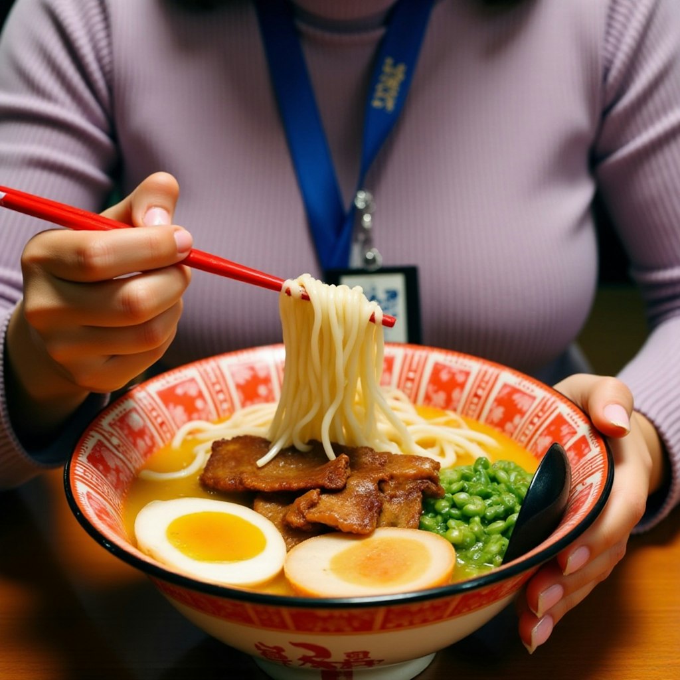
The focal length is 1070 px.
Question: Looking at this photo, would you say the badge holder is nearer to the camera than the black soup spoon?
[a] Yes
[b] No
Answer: [b]

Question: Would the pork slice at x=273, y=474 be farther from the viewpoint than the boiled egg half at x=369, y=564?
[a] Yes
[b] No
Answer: [a]

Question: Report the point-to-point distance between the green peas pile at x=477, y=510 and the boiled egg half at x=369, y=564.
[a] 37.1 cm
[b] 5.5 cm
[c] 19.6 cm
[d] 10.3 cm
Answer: [b]

